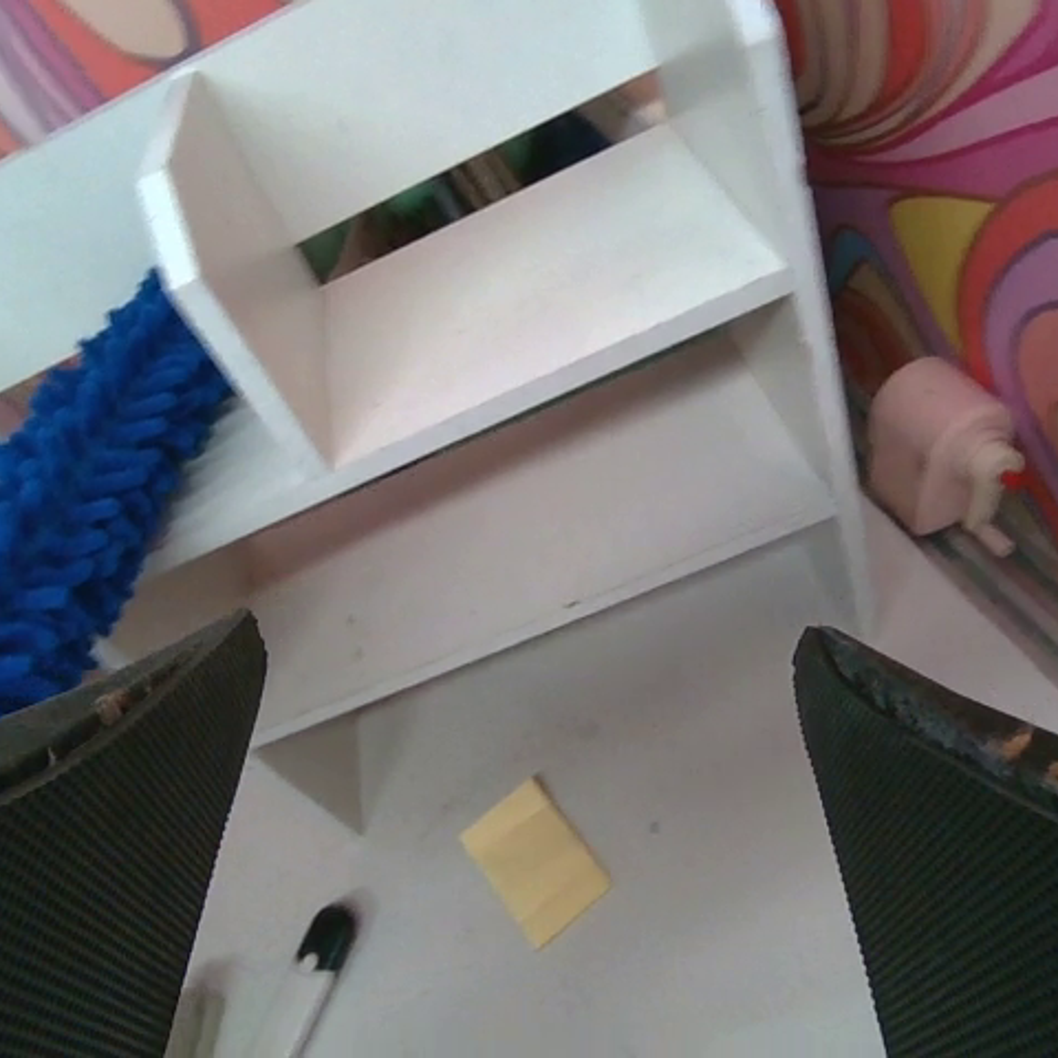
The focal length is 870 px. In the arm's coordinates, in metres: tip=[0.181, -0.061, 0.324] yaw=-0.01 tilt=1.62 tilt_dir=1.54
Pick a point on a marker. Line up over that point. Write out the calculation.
Marker: pixel (298, 1003)
Going straight down, the gripper lands at: (813, 1054)
Offset right in the image ≈ -0.254 m
Offset up in the image ≈ 0.037 m
Image right, in the arm's axes = (cos(yaw), sin(yaw)) = (cos(-0.01), sin(-0.01)) = (1.000, -0.010)
Image up, in the arm's axes = (-sin(yaw), cos(yaw)) = (0.010, 1.000)
Move = offset right * image right + offset up * image up = -0.254 * (1.000, -0.010) + 0.037 * (0.010, 1.000) = (-0.254, 0.040) m
New position = tip + move = (0.181, -0.061) + (-0.254, 0.040) = (-0.073, -0.021) m
Length of the move = sqrt((-0.254)^2 + 0.040^2) = 0.257 m
Lined up already (within 0.02 m)? 0.257 >= 0.02, so no
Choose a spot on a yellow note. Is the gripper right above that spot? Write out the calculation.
Yellow note: pixel (527, 849)
Going straight down, the gripper lands at: (813, 1054)
Offset right in the image ≈ -0.130 m
Offset up in the image ≈ 0.107 m
Image right, in the arm's axes = (cos(yaw), sin(yaw)) = (cos(-0.01), sin(-0.01)) = (1.000, -0.010)
Image up, in the arm's axes = (-sin(yaw), cos(yaw)) = (0.010, 1.000)
Move = offset right * image right + offset up * image up = -0.130 * (1.000, -0.010) + 0.107 * (0.010, 1.000) = (-0.129, 0.108) m
New position = tip + move = (0.181, -0.061) + (-0.129, 0.108) = (0.052, 0.047) m
Length of the move = sqrt((-0.129)^2 + 0.108^2) = 0.168 m
Lined up (within 0.02 m)? 0.168 >= 0.02, so no
